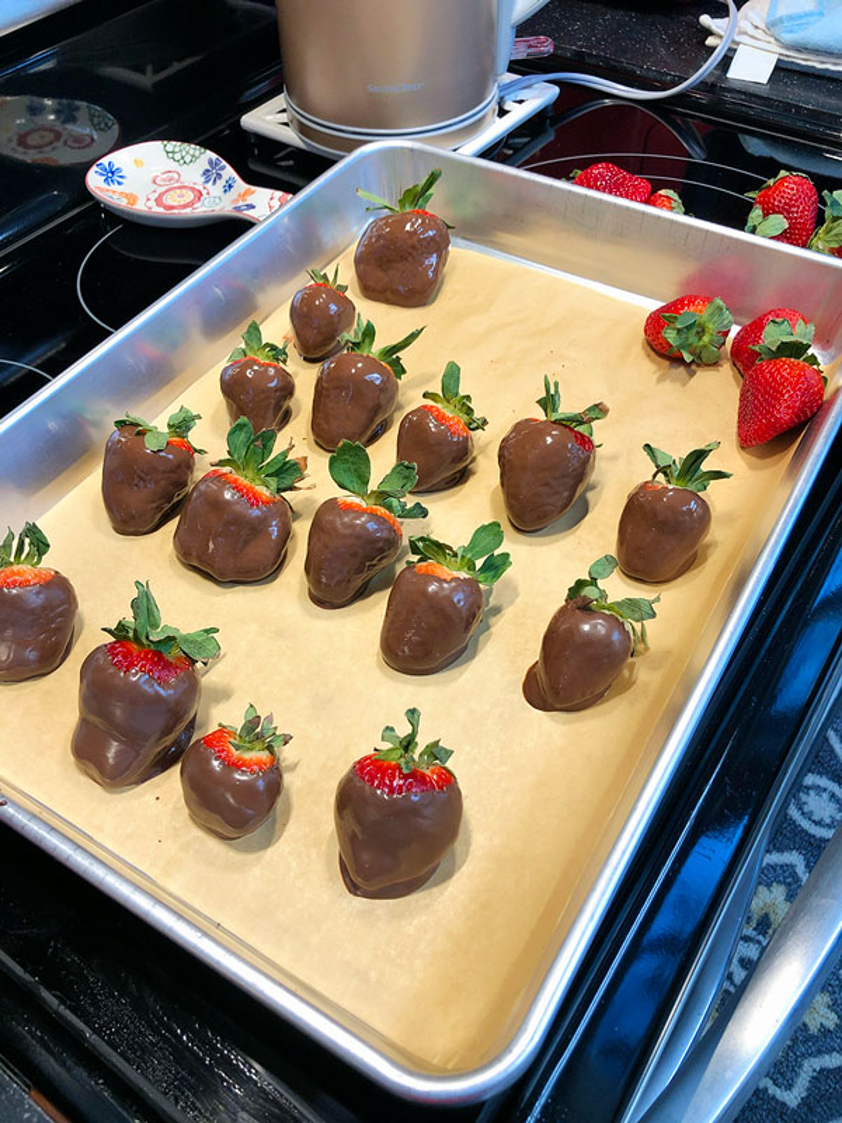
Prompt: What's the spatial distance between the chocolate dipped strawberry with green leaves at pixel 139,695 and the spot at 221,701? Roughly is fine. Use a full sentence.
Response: From the chocolate dipped strawberry with green leaves at pixel 139,695 to the spot at 221,701 it is 6 centimeters.

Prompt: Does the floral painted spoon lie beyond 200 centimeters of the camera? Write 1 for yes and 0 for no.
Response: 0

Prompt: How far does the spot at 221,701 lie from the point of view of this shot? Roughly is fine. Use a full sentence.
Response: The spot at 221,701 lies at roughly 66 centimeters from the camera.

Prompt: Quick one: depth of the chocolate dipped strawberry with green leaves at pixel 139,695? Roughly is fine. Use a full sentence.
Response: From the look of it, the chocolate dipped strawberry with green leaves at pixel 139,695 is 61 centimeters from the camera.

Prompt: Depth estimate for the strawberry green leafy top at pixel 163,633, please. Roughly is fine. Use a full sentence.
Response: Relative to the camera, the strawberry green leafy top at pixel 163,633 sits at a depth of 62 centimeters.

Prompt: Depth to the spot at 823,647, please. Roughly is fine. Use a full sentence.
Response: The camera sees the spot at 823,647 at a depth of 66 centimeters.

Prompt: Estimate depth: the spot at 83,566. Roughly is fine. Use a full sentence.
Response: Along the camera's viewing axis, the spot at 83,566 is 72 centimeters out.

